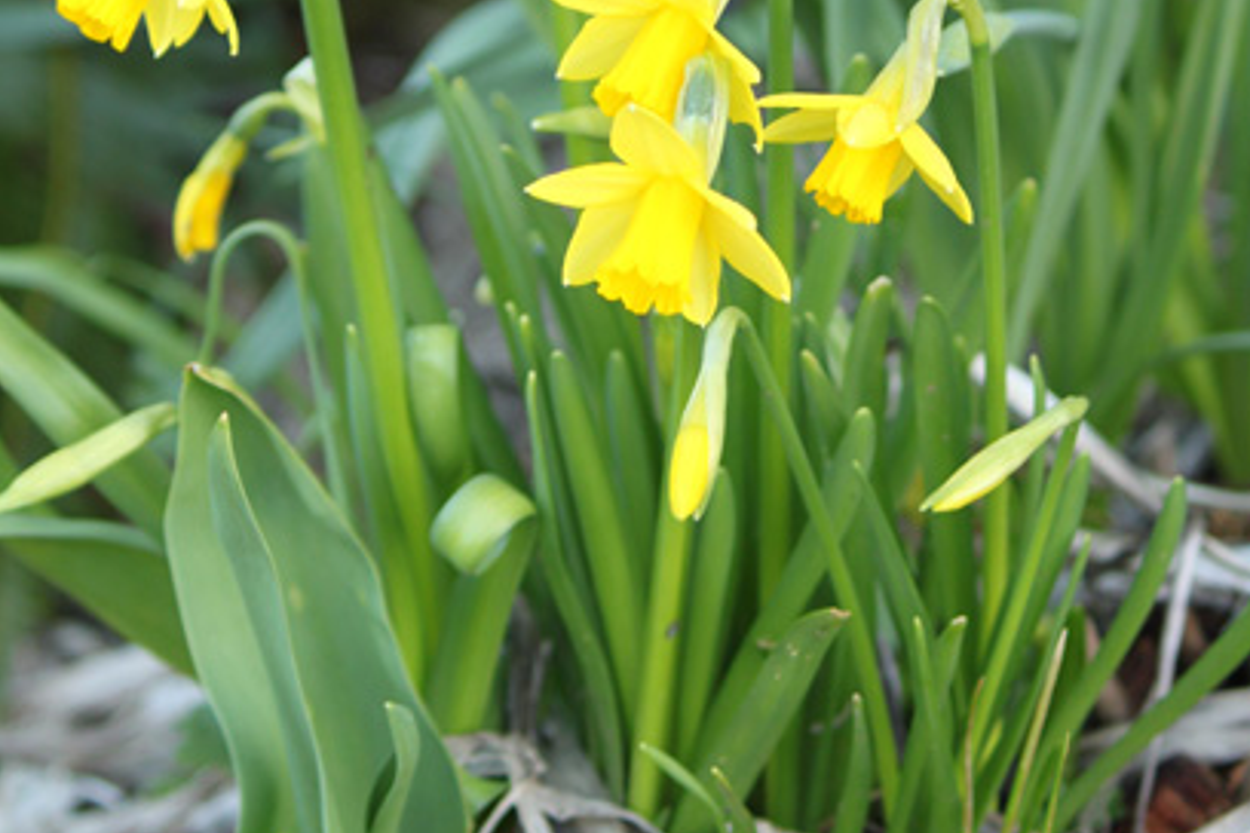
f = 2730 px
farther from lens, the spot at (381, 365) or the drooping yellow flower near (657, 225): the spot at (381, 365)
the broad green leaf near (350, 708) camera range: 50.4 centimetres
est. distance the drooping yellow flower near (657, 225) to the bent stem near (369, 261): 7.8 centimetres
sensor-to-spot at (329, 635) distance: 50.1 centimetres
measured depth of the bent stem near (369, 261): 49.9 centimetres
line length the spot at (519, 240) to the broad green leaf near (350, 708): 9.8 centimetres
